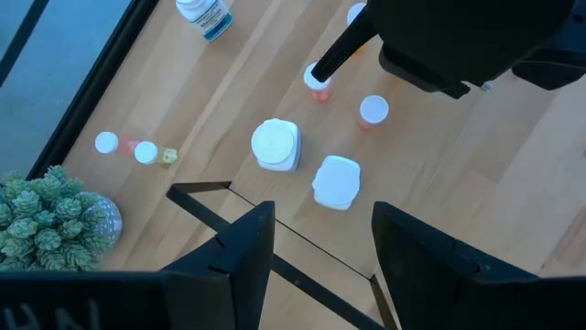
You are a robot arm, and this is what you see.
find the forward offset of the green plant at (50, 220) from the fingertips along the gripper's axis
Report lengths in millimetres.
Around 177 millimetres forward.
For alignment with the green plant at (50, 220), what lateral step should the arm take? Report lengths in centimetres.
27.2 centimetres to the left, approximately.
